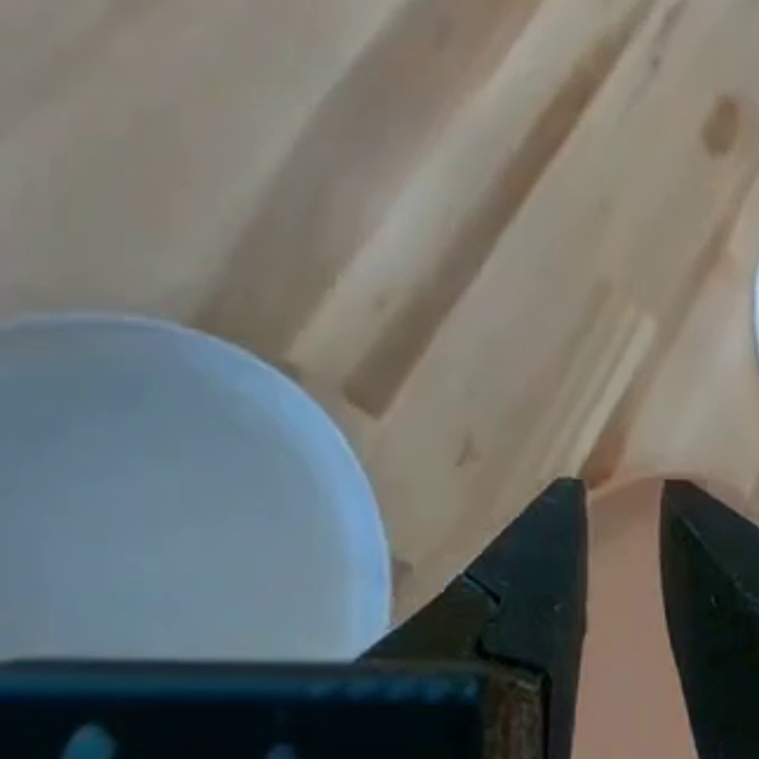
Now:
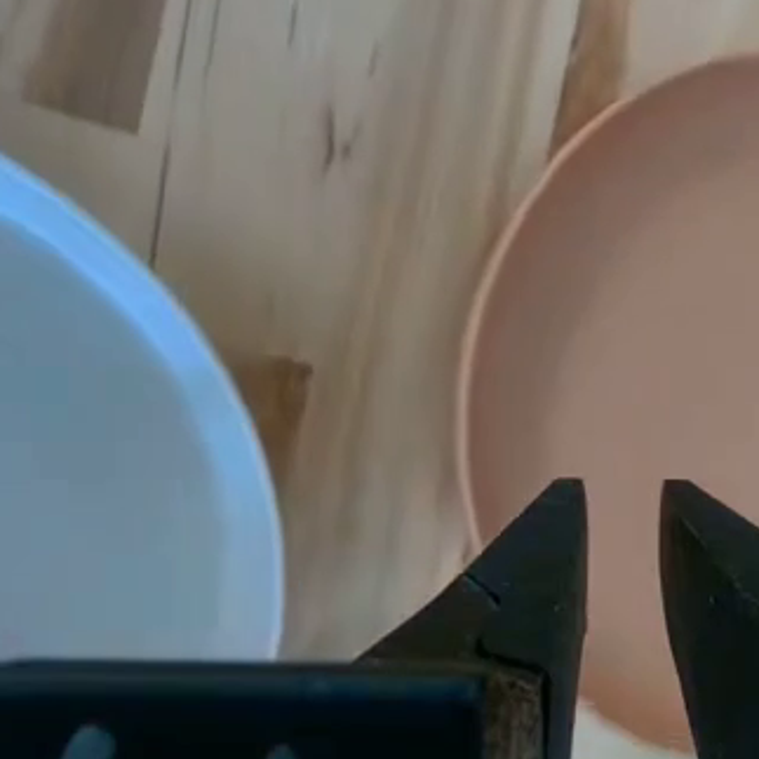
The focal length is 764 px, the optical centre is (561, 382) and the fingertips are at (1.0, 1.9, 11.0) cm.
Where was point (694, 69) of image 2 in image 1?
[659, 475]
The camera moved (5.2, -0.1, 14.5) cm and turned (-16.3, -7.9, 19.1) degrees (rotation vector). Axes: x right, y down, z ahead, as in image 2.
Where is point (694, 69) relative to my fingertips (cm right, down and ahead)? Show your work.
Match in image 1: (659, 475)
Lens distortion: small
Without the rotation = (659, 475) rotated by (16.3, 7.9, -19.1) degrees = (759, 202)
Shift in y = 202 - 69 = 133 px
Pixels from centre = 202 - 382 = -180 px
Depth = (focal length * move down - pixels from centre * move ahead) / shift = (764 * (-0.1) - (-180) * 14.5) / 133 = (-76.4 - (-2610)) / 133 = 2533.6 / 133 = 19.0 cm
Right of the camera = (x - centre x) * depth / focal length = (694 - 561) * 19.0 / 764 = 3.3 cm
Down from the camera = (y - centre y) * depth / focal length = (69 - 382) * 19.0 / 764 = -7.8 cm
Offset = (right, down, depth) - fingertips = (3.3, -7.8, 19.0) - (1.0, 1.9, 11.0) = (2.3, -9.7, 8.0) cm
Between the fingers? no
